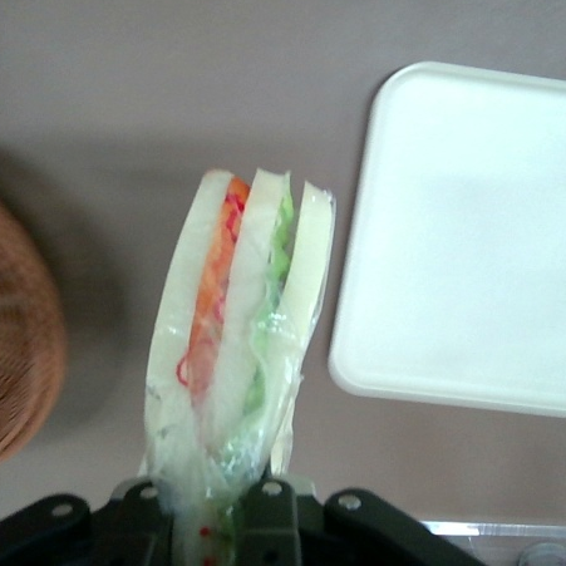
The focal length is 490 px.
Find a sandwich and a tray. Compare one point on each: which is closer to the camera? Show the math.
Sandwich: at (241, 340), depth: about 13.3 cm
Tray: at (523, 240), depth: about 38.6 cm
Depths: 13.3 < 38.6
Closer to the camera: sandwich
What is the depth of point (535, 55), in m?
0.341
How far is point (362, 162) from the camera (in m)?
0.368
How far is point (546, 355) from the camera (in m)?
0.420
